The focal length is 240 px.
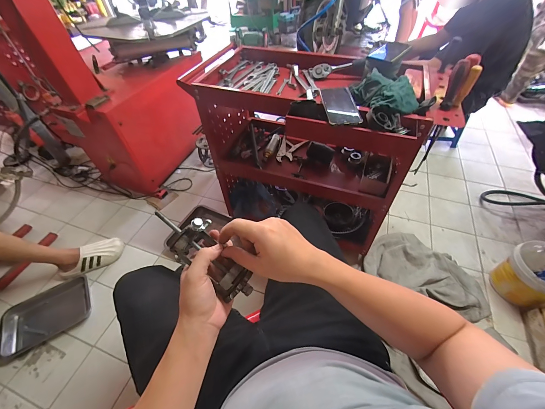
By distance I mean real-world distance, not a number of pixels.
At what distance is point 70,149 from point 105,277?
3.152 feet

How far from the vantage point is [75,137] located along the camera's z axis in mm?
1175

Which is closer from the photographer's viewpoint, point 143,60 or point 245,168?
point 245,168

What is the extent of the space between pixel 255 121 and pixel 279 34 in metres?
1.872

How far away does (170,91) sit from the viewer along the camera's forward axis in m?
1.327

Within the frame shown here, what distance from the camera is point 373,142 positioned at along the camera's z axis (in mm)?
687

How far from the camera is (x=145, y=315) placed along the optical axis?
472 millimetres

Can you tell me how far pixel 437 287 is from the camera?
3.164 feet

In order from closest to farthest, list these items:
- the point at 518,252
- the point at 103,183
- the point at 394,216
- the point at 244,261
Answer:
the point at 244,261, the point at 518,252, the point at 394,216, the point at 103,183

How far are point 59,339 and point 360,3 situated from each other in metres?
2.061

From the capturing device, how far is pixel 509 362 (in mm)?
256

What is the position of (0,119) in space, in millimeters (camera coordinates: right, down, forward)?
(-1838, -575, 1632)

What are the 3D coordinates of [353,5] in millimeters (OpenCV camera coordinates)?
(425, -1044, 1269)

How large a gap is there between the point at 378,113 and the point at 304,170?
0.438 metres

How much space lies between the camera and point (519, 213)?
1.152 meters

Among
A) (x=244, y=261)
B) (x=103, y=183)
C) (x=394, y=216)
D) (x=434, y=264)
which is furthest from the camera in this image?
(x=103, y=183)

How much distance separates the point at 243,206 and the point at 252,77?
53.3 cm

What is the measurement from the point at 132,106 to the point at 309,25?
98.1 cm

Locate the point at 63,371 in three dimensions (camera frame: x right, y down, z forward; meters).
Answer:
(-0.730, 0.586, 0.847)

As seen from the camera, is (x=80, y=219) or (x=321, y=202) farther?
(x=80, y=219)

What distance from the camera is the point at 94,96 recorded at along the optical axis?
1024 mm

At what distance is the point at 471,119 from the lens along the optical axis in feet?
5.237

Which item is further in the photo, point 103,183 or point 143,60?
point 103,183
